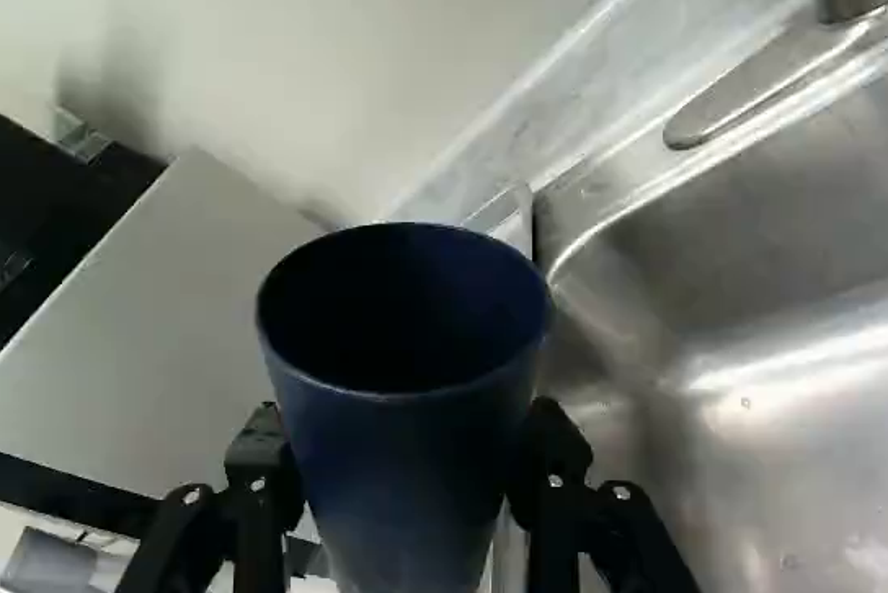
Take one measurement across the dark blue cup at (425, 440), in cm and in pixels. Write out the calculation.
Actual span ≈ 6.2 cm
Opposite edges: (279, 405), (507, 460)
Span in pixels = √((507 − 279)² + (460 − 405)²) = 235 px
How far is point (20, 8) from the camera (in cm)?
42.5
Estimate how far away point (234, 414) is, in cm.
35.9
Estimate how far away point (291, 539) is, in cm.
35.0
